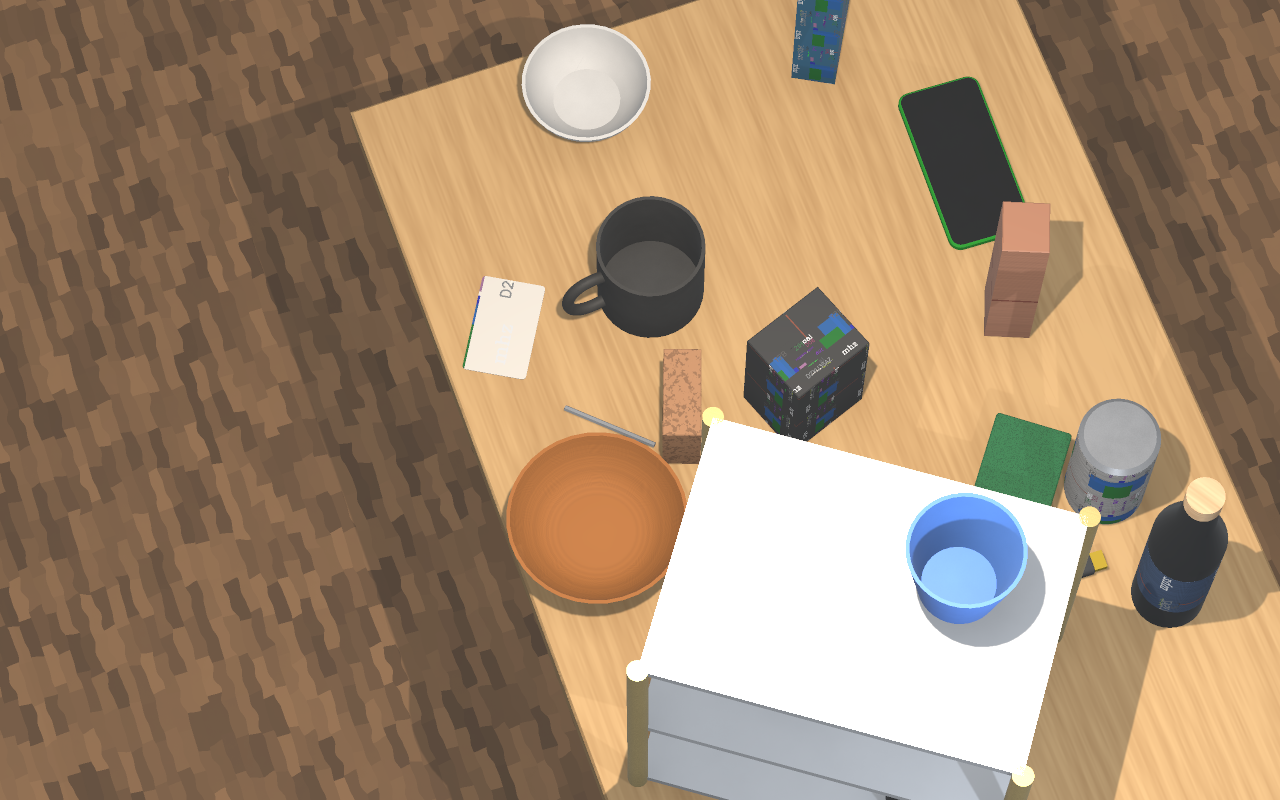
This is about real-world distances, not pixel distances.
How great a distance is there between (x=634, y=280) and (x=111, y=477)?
94.6cm

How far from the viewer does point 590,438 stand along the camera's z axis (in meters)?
3.181

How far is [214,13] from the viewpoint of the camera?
4.219 metres

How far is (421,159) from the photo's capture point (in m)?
3.314

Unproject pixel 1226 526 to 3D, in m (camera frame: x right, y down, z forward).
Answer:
(0.481, 0.104, 3.192)

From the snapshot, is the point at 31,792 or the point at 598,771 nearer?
the point at 598,771

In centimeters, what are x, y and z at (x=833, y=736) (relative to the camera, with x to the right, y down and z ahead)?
(14.8, 25.7, 297.5)

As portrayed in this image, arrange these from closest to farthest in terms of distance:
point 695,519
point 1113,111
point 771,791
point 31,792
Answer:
point 695,519, point 771,791, point 31,792, point 1113,111

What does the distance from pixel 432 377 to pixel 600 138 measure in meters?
0.828

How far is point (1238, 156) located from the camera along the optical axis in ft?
13.632

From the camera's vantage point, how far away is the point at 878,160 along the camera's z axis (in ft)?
10.869

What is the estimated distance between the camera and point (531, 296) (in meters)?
3.266

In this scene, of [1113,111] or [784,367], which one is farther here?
[1113,111]

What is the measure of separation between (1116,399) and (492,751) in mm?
1030

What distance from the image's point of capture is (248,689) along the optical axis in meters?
3.938

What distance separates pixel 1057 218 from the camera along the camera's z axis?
3.293 metres

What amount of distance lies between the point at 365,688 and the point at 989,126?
0.998m
